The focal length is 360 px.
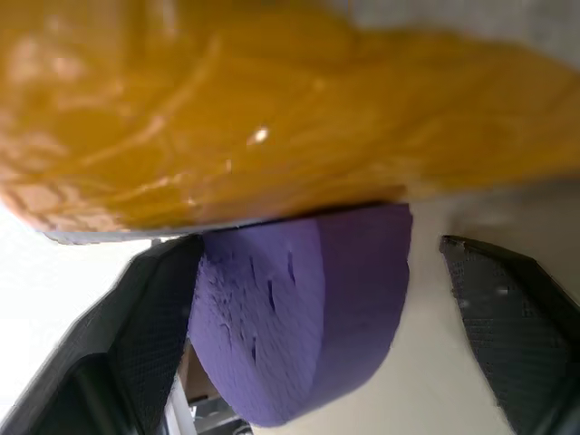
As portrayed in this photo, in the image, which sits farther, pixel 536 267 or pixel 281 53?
pixel 536 267

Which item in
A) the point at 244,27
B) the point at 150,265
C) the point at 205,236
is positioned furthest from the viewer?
the point at 205,236

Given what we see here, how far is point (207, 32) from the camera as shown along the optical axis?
36 millimetres

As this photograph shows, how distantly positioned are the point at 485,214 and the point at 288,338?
0.193 feet

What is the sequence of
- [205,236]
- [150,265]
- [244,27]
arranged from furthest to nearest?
[205,236] → [150,265] → [244,27]

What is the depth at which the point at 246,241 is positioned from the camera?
0.086 metres

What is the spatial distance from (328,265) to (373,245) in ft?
0.046

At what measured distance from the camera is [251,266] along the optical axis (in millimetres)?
88

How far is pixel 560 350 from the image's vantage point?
60 millimetres

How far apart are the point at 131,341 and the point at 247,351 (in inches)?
1.79

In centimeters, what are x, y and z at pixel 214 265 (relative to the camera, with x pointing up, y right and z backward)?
(-1.3, -2.2, -10.4)

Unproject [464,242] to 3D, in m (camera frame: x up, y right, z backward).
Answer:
(-0.006, 0.042, -0.086)

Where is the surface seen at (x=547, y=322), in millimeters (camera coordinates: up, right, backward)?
(-19, 46, -63)

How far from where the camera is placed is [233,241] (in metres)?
0.092

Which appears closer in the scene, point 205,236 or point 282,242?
point 282,242

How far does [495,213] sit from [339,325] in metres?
0.051

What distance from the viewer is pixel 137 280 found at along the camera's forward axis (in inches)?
2.65

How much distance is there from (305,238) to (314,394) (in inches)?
1.52

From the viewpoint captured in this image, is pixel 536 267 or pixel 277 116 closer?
pixel 277 116

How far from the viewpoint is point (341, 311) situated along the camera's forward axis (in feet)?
0.243

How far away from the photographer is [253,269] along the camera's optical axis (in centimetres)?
8.7

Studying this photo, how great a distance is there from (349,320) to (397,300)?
0.015 meters

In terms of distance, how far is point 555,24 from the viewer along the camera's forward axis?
0.048m
